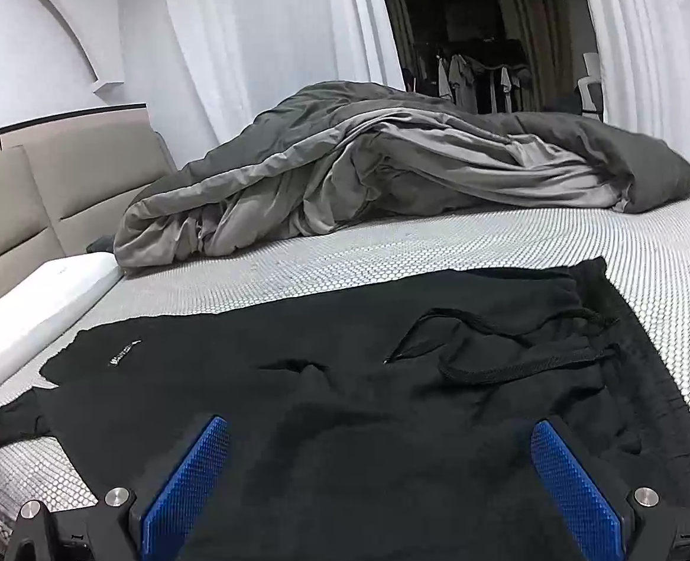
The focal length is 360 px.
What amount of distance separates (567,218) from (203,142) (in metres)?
1.99

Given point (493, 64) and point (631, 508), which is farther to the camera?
point (493, 64)

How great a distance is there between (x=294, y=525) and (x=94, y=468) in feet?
0.77

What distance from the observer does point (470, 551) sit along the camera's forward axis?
0.419ft

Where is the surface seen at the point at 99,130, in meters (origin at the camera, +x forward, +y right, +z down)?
(1.418, -1.265, -0.790)

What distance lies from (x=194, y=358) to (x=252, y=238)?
17.97 inches

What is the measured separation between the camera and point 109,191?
4.858ft

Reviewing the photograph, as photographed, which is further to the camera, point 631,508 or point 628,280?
point 628,280

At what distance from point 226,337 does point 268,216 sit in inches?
16.28

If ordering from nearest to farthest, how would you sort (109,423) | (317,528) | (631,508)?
(631,508), (317,528), (109,423)

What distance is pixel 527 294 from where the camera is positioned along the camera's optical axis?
344 mm

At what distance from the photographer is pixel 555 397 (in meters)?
0.19

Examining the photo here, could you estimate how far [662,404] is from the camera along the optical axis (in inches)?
5.41

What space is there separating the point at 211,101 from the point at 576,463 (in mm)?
2190

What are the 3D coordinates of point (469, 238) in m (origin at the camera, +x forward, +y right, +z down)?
(0.611, 0.219, -0.076)

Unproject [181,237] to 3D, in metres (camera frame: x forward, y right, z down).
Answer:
(0.828, -0.405, -0.113)

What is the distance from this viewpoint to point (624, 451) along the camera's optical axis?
133mm

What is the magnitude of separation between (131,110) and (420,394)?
226.8cm

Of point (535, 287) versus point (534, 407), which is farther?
point (535, 287)

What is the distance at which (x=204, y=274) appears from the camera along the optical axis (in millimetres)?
766

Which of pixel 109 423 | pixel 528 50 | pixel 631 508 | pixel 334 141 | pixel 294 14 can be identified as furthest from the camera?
pixel 528 50

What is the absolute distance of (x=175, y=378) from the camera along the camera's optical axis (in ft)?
1.25

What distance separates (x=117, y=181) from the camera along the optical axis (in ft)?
5.07
